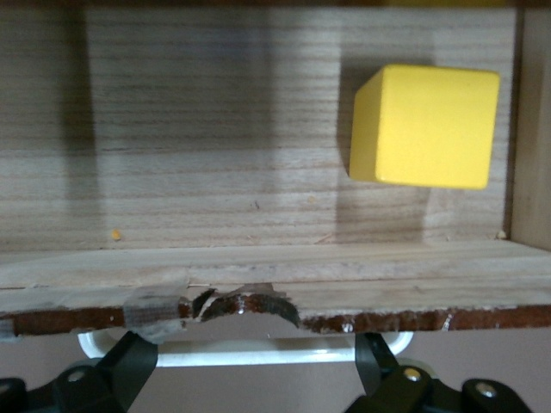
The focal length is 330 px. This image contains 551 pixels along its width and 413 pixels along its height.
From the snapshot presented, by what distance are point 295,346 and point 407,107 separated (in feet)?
0.440

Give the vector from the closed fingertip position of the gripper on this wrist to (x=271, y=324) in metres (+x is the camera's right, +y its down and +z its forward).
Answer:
(0.006, 0.009, 0.044)

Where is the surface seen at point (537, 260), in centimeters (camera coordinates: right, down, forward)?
(12.4, 2.4, 15.7)

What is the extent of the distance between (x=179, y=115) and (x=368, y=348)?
148 millimetres

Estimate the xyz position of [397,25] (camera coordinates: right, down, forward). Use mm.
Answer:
(65, -102, 182)

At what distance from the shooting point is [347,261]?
0.153 meters

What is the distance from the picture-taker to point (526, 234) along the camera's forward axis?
0.184 meters

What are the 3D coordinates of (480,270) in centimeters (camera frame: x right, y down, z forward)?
(8.8, 2.6, 14.4)

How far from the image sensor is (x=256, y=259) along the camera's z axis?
0.520 ft

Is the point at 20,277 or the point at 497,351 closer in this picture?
the point at 20,277

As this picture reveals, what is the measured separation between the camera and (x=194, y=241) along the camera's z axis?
0.189 metres

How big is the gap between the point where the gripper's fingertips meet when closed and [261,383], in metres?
0.187

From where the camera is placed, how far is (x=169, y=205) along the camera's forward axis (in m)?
0.187

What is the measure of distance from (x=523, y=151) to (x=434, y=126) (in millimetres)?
81

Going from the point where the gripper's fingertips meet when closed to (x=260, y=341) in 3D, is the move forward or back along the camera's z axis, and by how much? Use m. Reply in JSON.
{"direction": "forward", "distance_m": 0.022}

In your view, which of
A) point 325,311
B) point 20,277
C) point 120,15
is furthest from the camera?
point 120,15

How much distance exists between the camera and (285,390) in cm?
32.0

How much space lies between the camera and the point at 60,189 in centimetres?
18.5

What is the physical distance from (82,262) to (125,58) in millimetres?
109

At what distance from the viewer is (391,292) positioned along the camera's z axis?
12.1 cm

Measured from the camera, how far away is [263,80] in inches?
7.15

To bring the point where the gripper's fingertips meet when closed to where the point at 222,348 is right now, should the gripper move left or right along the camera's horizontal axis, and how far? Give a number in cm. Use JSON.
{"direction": "left", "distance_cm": 2.0}

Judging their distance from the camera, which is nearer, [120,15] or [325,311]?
[325,311]

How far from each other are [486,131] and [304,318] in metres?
0.119

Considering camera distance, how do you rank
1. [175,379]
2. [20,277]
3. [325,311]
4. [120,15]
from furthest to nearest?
[175,379] > [120,15] > [20,277] > [325,311]

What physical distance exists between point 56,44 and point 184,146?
0.085 m
